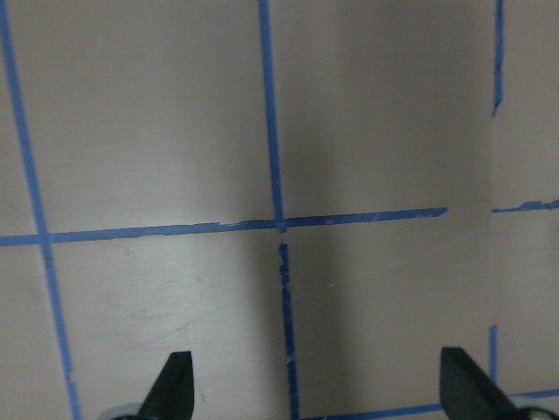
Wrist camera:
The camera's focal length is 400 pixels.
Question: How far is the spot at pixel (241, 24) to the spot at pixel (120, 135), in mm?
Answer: ~167 mm

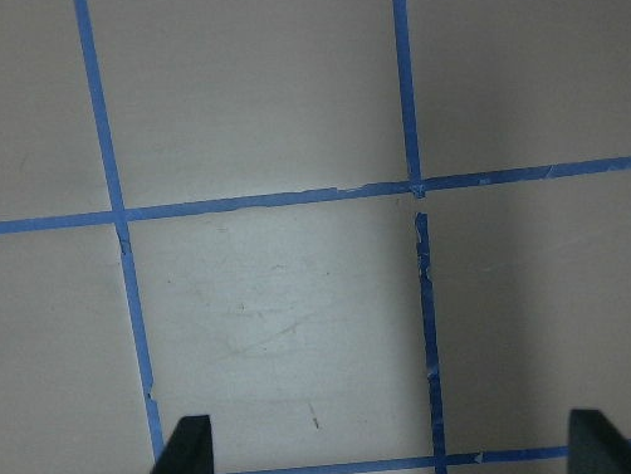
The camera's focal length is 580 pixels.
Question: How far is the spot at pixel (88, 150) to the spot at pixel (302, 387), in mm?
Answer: ~260 mm

